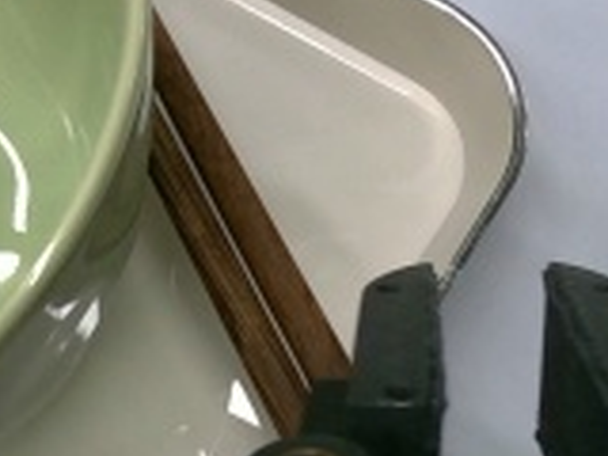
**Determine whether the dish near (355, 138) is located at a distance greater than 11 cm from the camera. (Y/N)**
Y

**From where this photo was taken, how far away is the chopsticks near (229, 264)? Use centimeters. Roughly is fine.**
12 cm

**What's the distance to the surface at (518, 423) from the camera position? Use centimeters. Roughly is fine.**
14 cm

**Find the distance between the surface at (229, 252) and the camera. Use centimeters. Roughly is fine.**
13 cm

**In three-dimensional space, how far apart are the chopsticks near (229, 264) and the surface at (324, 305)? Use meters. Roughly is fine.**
0.03 m

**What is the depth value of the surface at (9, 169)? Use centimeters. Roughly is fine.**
15 cm

